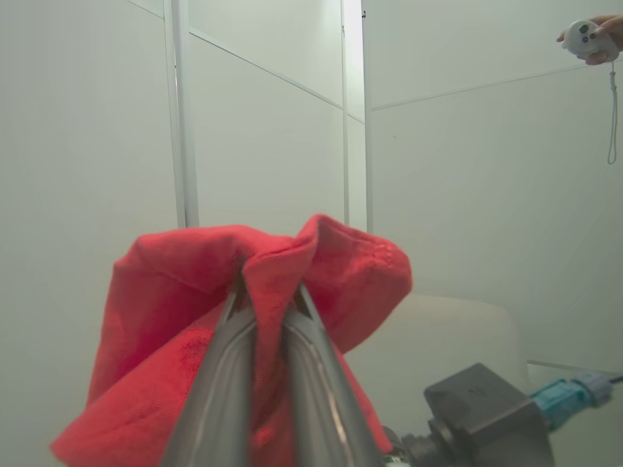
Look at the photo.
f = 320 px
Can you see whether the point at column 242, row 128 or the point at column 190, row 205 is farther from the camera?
The point at column 242, row 128.
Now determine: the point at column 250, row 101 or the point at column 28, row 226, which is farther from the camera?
The point at column 250, row 101.
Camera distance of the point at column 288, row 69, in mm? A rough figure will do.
1215 mm.
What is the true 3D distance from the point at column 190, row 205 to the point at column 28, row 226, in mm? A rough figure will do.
393 mm.
